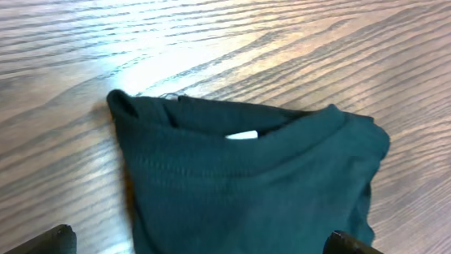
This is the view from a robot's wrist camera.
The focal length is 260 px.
Fingertips: closer than 0.084 meters to the white label? Reply YES or NO. NO
What's the spacing between the jaw tips and the garment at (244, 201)? In m, please. Tell me briefly. About 0.116 meters.
